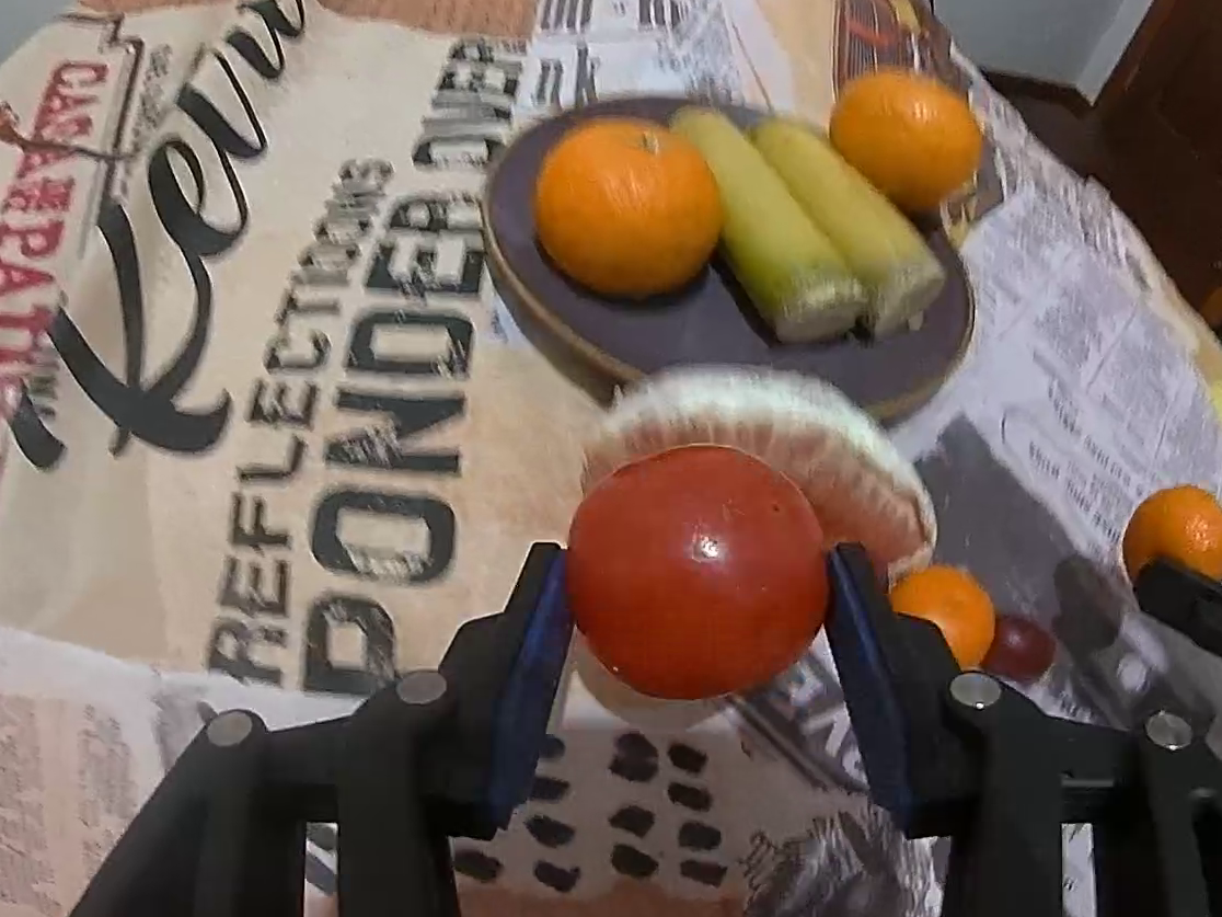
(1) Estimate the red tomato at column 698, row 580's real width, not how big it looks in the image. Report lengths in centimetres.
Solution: Somewhere near 4.3 centimetres.
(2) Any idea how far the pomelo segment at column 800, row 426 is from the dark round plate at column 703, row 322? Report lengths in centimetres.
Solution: About 7.4 centimetres.
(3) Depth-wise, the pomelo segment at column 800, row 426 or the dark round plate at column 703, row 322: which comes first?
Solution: The pomelo segment is closest.
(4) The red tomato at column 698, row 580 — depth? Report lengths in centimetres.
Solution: The depth is 10.0 centimetres.
